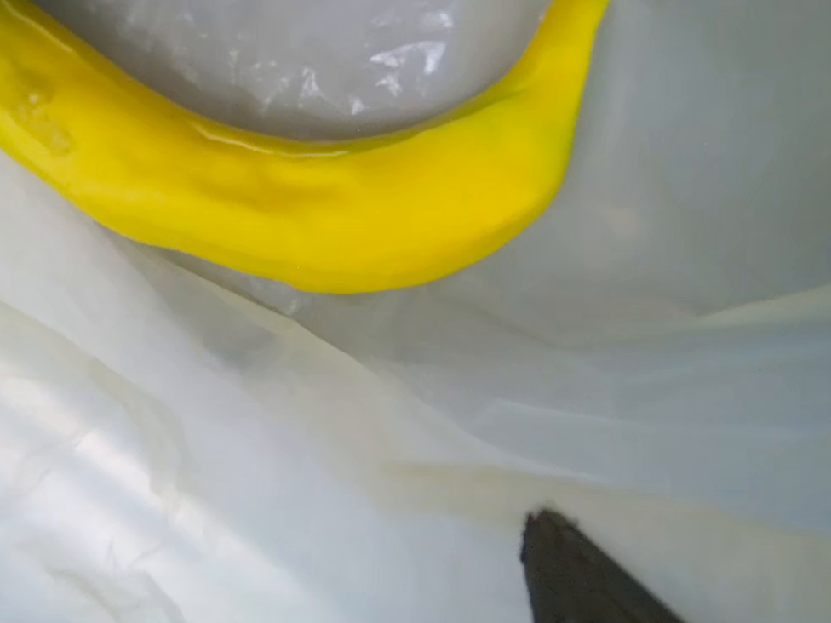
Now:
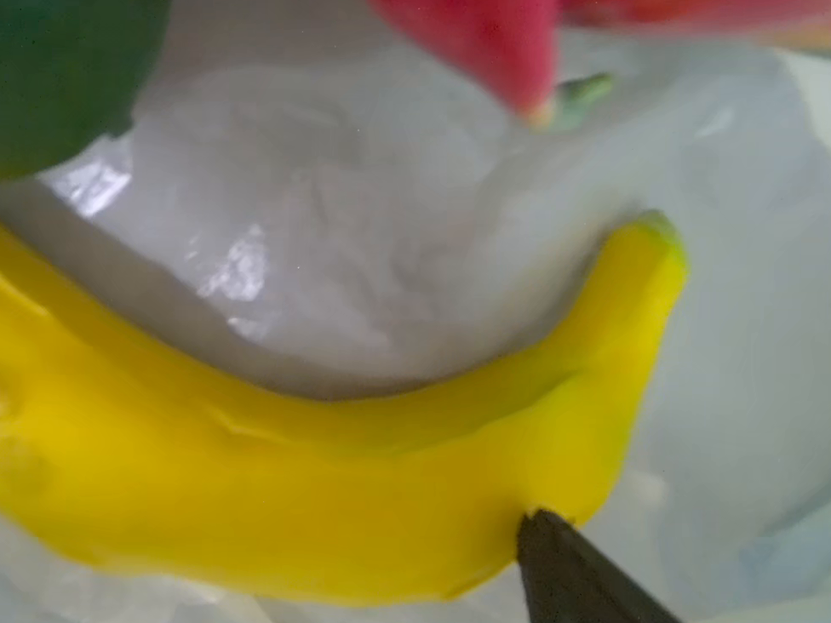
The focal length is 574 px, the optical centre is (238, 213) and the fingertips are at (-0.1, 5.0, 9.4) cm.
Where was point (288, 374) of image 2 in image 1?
[291, 131]
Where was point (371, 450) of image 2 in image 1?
[320, 154]
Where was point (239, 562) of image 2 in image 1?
[217, 233]
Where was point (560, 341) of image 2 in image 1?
[516, 71]
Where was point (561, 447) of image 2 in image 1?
[497, 152]
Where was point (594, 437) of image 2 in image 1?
[533, 144]
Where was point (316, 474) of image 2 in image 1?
[272, 168]
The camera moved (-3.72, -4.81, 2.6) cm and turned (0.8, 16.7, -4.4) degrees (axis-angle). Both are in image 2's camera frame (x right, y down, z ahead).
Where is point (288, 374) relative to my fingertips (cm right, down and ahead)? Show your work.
Same point in image 1: (291, 131)
Lens distortion: small
Without the rotation = (291, 131) rotated by (-0.8, -16.7, 4.4) degrees = (128, 136)
Disparity in y = 136 − 374 = -238 px
Pixels from centre = 136 − 213 = -77 px
Depth = (focal length × move down − pixels from centre × move ahead) ÷ disparity = (574 × (-4.81) − (-77) × 2.6) ÷ (-238) = (-2760.94 − (-200.2)) ÷ (-238) = -2560.74 ÷ (-238) = 10.8 cm
Right of the camera ≈ 0.9 cm
Down from the camera ≈ 2.8 cm
From the fingertips = (right, down, depth) − fingertips = (0.9, 2.8, 10.8) − (-0.1, 5.0, 9.4) = (1.0, -2.2, 1.4) cm
If I closed now, would that point be between the fingertips? no
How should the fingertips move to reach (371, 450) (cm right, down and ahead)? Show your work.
Same point in image 1: (320, 154)
Lens distortion: small
Without the rotation = (320, 154) rotated by (-0.8, -16.7, 4.4) degrees = (156, 162)
Disparity in y = 162 − 450 = -288 px
Pixels from centre = 162 − 213 = -51 px
Depth = (focal length × move down − pixels from centre × move ahead) ÷ disparity = (574 × (-4.81) − (-51) × 2.6) ÷ (-288) = (-2760.94 − (-132.6)) ÷ (-288) = -2628.34 ÷ (-288) = 9.1 cm
Right of the camera ≈ 2.1 cm
Down from the camera ≈ 3.5 cm
From the fingertips = (right, down, depth) − fingertips = (2.1, 3.5, 9.1) − (-0.1, 5.0, 9.4) = (2.2, -1.5, -0.3) cm
If I closed now, would that point be between the fingertips? maybe
